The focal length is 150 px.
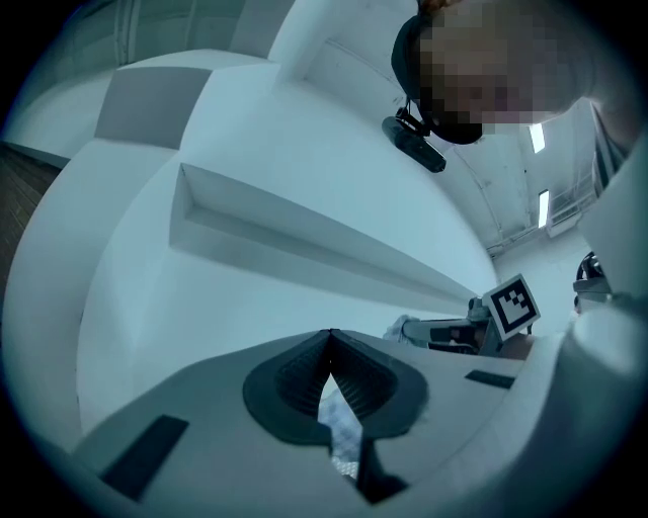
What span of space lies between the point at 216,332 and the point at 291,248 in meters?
0.306

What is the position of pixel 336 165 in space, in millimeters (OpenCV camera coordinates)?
(38, -322, 487)

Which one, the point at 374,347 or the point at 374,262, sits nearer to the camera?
the point at 374,347

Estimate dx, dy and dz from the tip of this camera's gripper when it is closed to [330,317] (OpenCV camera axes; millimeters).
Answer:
(7, 130, 339)

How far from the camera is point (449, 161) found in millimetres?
1325

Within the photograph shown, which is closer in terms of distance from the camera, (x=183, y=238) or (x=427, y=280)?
(x=183, y=238)

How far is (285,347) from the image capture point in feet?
0.249

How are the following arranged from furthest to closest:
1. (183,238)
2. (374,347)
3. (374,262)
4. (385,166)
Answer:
(385,166), (374,262), (183,238), (374,347)

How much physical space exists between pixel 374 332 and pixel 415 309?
12.08 inches

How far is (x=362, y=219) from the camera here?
1.450ft

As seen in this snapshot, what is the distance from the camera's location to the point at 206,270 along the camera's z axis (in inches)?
12.79

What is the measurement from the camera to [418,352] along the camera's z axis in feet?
0.204

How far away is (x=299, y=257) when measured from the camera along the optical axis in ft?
1.531

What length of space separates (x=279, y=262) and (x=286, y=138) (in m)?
0.404

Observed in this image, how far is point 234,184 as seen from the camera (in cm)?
29.5

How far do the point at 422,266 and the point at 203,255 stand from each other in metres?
0.757

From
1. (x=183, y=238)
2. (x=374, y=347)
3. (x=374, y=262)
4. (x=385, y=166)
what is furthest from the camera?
(x=385, y=166)

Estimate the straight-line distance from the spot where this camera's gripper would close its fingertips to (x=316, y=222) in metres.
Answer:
0.325

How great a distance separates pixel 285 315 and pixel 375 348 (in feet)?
1.183

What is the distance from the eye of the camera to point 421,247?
1.922 ft

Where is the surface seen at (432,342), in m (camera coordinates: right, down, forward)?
(0.151, 0.120, 0.173)

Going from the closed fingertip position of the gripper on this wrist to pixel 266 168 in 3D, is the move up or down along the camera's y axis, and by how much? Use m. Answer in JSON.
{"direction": "up", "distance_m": 0.275}

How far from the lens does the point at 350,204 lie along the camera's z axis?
43.8cm

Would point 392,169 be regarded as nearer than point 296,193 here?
No

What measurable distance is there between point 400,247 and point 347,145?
51.9 centimetres

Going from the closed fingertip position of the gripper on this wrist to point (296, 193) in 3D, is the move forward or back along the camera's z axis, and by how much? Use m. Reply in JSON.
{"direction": "forward", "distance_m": 0.241}

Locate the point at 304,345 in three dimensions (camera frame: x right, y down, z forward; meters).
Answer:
(-0.012, 0.050, 0.080)
